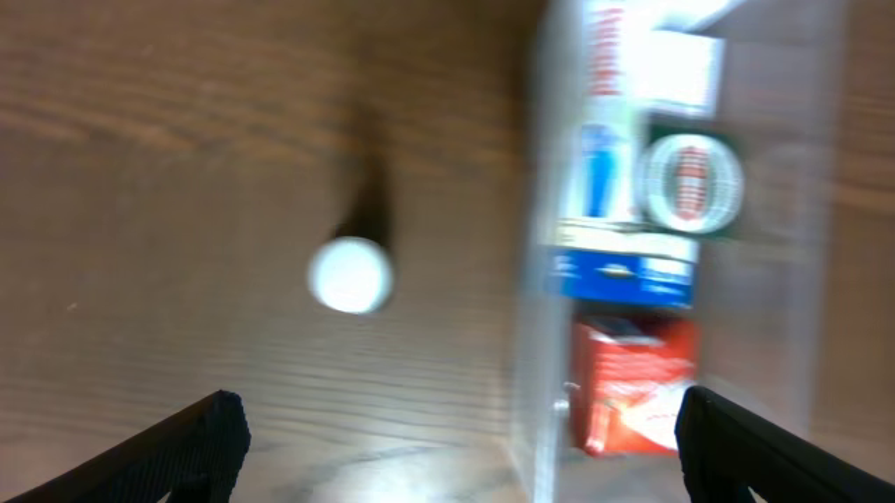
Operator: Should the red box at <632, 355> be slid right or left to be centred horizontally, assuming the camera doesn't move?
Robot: Left.
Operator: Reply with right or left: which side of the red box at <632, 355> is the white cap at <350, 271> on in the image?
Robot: Left.
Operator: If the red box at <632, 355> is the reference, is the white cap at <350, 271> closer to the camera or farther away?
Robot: Closer.
